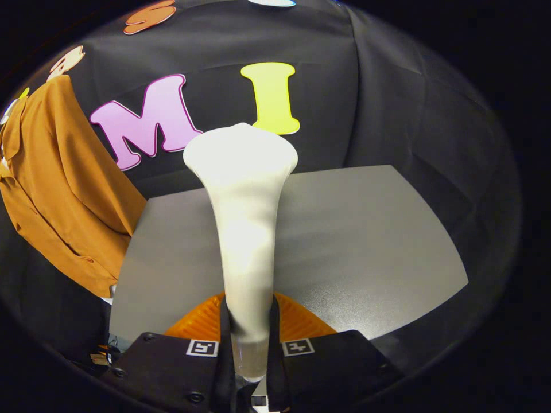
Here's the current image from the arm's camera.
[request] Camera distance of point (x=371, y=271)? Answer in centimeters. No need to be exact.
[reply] The camera is 19 cm from point (x=371, y=271).
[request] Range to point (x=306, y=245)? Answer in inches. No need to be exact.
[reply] It's roughly 9 in from the lens.
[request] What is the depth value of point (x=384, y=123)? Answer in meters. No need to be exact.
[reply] It's about 0.58 m away.
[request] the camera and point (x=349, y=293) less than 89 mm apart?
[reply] nope
